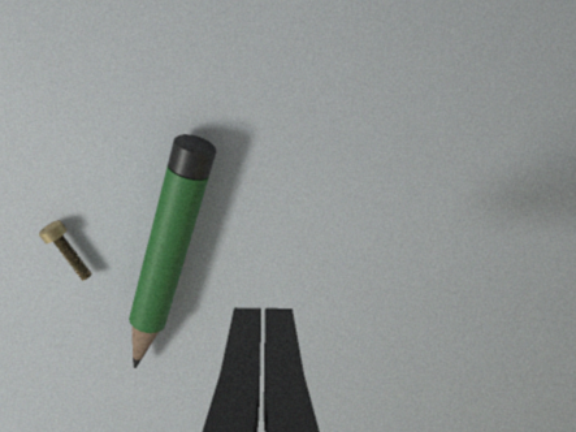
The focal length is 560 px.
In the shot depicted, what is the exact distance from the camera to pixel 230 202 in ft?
0.810

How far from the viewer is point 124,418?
30.6 cm

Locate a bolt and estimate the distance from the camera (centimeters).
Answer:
(64,247), 24.8 centimeters

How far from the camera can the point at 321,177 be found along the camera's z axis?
24.2 cm

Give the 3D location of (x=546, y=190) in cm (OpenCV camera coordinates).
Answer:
(11.1, -1.1, 24.5)

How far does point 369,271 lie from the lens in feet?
0.862

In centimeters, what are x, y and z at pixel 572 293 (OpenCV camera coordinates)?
(13.5, 3.7, 26.8)

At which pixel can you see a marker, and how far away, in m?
(169, 238), 0.235 m

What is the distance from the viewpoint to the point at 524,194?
0.245m

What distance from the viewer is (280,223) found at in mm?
251

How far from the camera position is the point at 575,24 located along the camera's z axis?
214 mm

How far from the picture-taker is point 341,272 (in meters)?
0.263

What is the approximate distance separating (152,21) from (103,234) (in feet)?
0.322
